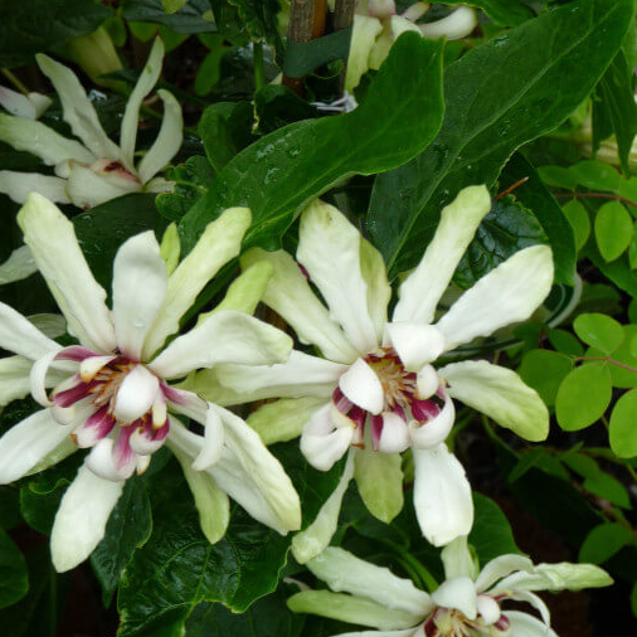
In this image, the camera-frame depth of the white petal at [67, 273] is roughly 320 millimetres.
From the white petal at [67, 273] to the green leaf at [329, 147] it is 65 millimetres.
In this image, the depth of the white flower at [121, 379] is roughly 331 millimetres.
